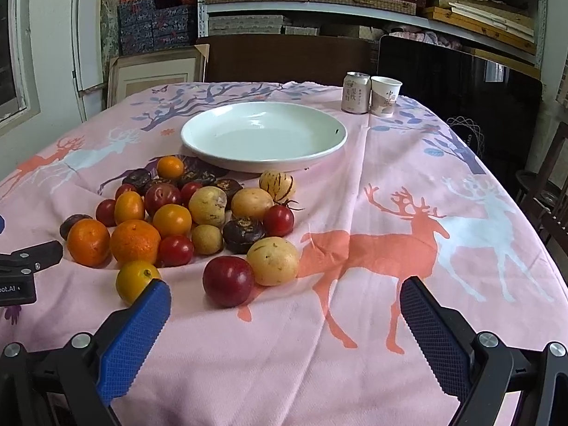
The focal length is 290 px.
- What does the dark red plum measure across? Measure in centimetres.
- Around 3.7 centimetres, I'd say.
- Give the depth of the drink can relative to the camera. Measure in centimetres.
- Somewhere near 59.5 centimetres.
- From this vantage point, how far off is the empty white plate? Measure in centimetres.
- Around 47.4 centimetres.
